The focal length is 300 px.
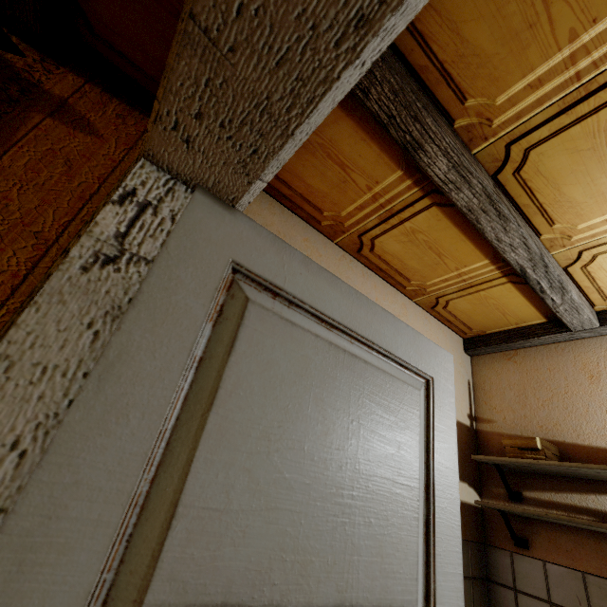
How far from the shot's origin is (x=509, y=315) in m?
2.26

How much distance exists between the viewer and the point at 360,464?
779 millimetres

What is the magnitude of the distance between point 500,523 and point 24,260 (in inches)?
114

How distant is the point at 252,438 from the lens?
0.63m

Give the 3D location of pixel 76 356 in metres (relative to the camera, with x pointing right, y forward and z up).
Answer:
(-0.39, 0.52, -0.09)

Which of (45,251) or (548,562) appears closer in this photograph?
(45,251)

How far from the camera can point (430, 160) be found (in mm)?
1273

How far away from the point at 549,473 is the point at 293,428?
6.86 feet

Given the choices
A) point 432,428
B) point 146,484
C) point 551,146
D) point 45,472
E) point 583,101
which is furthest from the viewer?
point 551,146

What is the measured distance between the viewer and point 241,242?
756 millimetres

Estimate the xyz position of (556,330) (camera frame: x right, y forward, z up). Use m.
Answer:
(1.80, 2.16, -0.19)

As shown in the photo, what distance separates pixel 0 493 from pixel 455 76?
1.61m

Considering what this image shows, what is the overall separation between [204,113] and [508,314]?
7.98 feet

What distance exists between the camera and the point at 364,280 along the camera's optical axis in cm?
207

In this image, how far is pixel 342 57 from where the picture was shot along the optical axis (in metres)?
0.46

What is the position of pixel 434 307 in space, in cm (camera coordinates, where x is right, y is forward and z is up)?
(103, 237, -3)

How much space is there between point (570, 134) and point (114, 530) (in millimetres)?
1816

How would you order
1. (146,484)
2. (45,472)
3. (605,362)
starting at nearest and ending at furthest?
(45,472), (146,484), (605,362)

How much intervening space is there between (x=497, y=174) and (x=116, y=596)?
5.91ft

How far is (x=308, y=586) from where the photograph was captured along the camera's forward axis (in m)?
0.61

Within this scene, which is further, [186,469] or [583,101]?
[583,101]

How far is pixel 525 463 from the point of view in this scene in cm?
176
